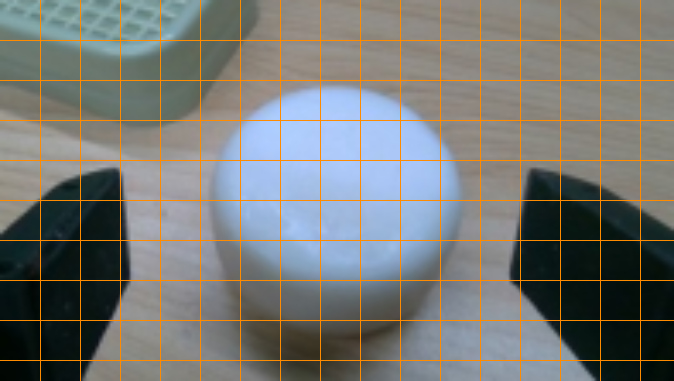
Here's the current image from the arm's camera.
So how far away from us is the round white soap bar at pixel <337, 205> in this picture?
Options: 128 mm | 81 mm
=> 128 mm
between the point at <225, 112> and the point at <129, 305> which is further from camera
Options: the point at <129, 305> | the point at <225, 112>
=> the point at <225, 112>
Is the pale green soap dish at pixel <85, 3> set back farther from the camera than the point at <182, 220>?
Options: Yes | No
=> Yes
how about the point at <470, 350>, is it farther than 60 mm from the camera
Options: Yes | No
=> Yes
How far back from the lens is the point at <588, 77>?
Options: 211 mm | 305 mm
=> 211 mm
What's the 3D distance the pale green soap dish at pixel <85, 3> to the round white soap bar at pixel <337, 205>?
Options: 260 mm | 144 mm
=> 144 mm
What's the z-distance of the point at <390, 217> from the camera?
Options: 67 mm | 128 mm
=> 128 mm
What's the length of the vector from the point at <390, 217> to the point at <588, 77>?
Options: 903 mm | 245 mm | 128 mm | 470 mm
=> 128 mm
